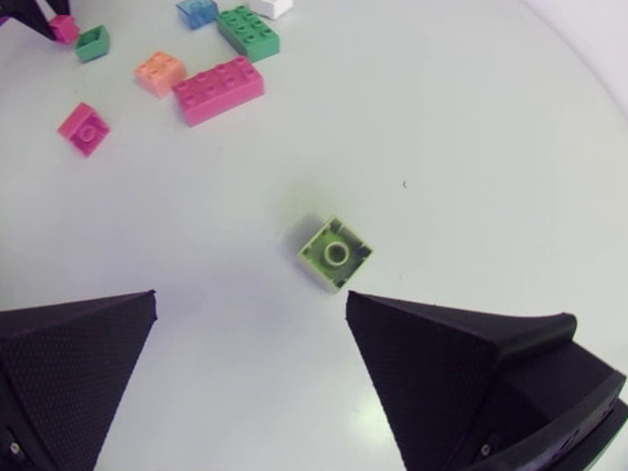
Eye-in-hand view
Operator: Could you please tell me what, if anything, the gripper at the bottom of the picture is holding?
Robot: The gripper's fingers are open and aren't holding anything.
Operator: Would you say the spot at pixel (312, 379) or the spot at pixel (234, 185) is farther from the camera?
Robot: Ranking the spot at pixel (312, 379) and the spot at pixel (234, 185) by depth, the farther comes out as the spot at pixel (234, 185).
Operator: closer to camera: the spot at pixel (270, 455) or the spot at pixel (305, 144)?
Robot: Out of the spot at pixel (270, 455) and the spot at pixel (305, 144), closest to the camera is the spot at pixel (270, 455).
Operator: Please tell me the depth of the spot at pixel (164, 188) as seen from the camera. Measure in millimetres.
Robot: The image puts the spot at pixel (164, 188) at a depth of 191 mm.
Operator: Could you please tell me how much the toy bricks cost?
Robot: Can't tell from the photo.
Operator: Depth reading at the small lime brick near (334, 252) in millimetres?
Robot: The depth of the small lime brick near (334, 252) is 175 mm.
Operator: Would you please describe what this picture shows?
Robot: Colourful toy building bricks are scattered on a pale surface, with the dark fingers of a gripper at the bottom of the view.
